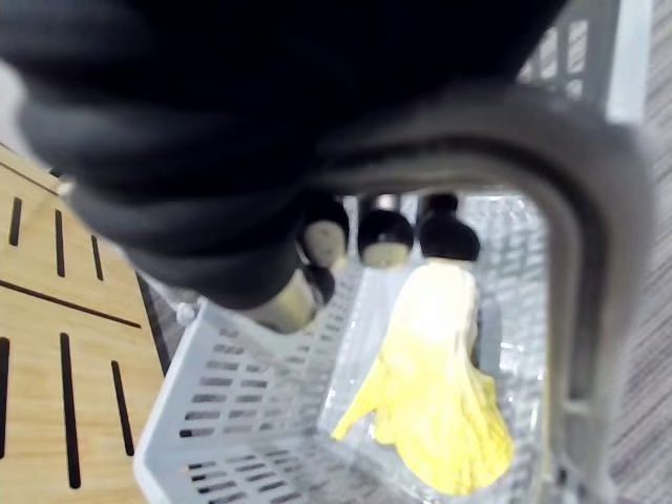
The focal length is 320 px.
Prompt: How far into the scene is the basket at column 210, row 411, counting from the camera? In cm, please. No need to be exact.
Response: 25

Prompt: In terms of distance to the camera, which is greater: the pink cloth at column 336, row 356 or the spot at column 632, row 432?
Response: not in this picture

